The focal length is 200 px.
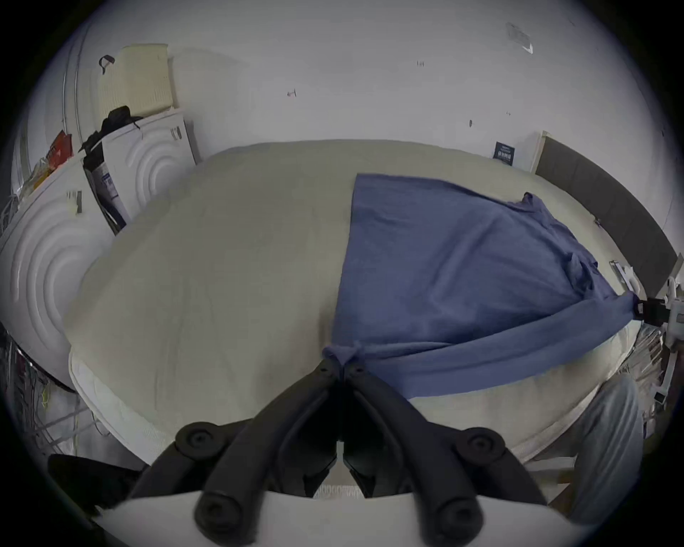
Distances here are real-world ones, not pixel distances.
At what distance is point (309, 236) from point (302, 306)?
117 millimetres

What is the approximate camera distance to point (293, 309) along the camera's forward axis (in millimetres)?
211

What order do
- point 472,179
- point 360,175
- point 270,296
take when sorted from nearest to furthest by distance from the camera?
point 270,296, point 360,175, point 472,179

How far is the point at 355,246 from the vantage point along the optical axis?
0.27 m

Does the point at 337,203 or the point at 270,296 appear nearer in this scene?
the point at 270,296

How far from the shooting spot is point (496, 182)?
0.51m

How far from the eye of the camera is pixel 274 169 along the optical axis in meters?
0.52

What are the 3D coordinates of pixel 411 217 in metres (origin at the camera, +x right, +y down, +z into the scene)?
(0.111, -0.093, 0.305)

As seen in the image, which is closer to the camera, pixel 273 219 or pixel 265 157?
pixel 273 219

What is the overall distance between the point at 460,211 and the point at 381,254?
0.592 ft

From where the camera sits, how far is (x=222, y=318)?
0.20 metres

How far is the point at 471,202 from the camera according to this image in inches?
12.62

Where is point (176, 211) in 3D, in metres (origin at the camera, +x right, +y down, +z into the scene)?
(-0.422, -0.160, 0.384)

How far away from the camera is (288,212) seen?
33.4 cm

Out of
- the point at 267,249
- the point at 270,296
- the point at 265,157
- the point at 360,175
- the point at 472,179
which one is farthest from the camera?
the point at 265,157

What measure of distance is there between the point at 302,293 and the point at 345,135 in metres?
1.00

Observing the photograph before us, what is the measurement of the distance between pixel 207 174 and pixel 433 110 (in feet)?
3.62

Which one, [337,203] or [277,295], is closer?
[277,295]

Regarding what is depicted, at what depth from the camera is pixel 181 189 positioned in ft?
1.65

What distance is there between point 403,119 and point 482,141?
519 millimetres

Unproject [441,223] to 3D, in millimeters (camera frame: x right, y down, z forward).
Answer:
(156, -80, 286)

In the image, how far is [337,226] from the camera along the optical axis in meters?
0.30

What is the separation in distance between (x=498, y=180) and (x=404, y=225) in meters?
0.60
